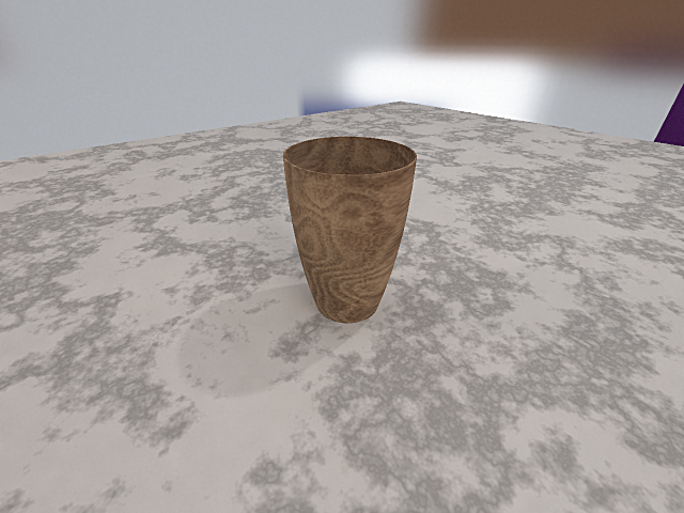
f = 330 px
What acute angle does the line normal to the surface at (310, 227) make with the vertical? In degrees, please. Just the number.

86

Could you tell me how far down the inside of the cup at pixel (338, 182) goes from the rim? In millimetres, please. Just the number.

140

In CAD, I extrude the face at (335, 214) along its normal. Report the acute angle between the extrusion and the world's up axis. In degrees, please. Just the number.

87

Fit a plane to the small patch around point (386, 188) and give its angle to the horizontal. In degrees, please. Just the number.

89

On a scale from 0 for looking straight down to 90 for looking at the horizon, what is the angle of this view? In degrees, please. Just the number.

56

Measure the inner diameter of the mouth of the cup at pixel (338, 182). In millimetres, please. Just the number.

95

